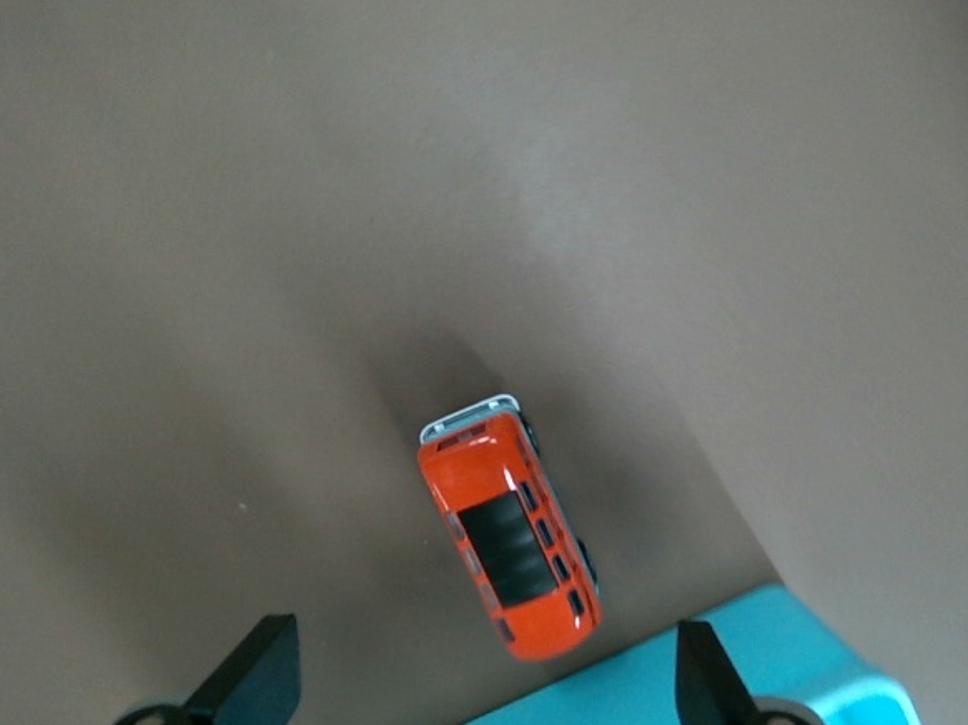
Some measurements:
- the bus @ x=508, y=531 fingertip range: 111 millimetres
